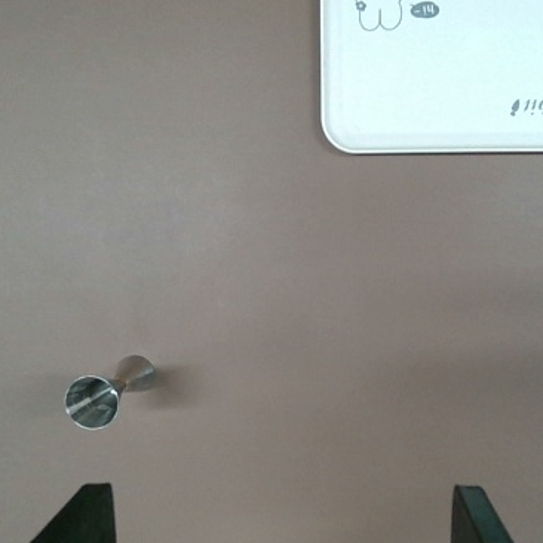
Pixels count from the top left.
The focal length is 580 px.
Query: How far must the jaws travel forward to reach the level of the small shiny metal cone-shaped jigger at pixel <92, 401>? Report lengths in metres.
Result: 0.33m
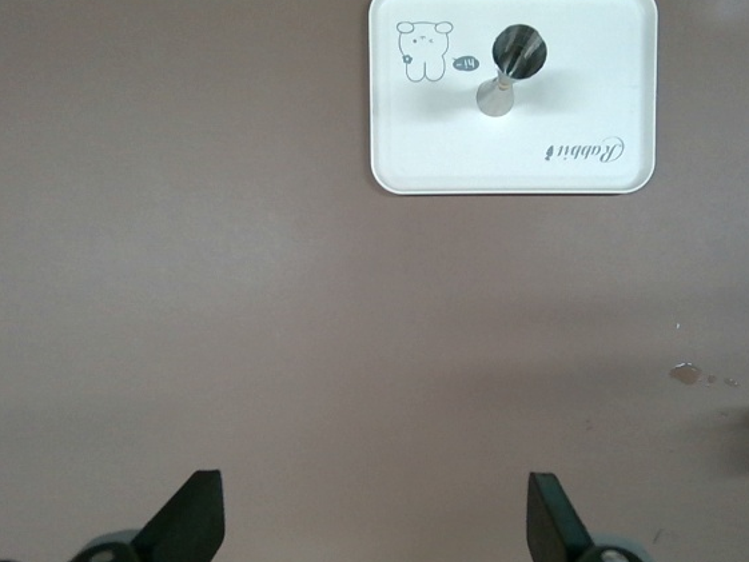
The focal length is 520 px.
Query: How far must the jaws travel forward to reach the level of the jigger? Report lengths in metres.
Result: 0.30m
